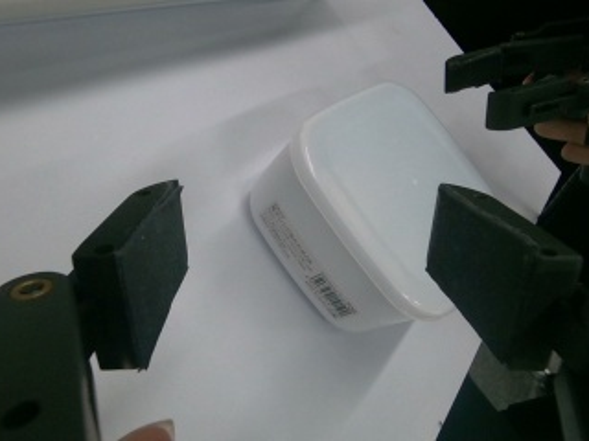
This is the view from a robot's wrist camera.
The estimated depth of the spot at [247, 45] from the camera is 28.4 centimetres.
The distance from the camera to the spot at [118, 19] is 22.8 centimetres.
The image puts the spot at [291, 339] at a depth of 20.2 centimetres.
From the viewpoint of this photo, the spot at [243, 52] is 27.8 centimetres away.
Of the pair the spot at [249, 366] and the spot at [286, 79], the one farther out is the spot at [286, 79].
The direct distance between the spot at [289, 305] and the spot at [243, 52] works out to 18.0 centimetres.
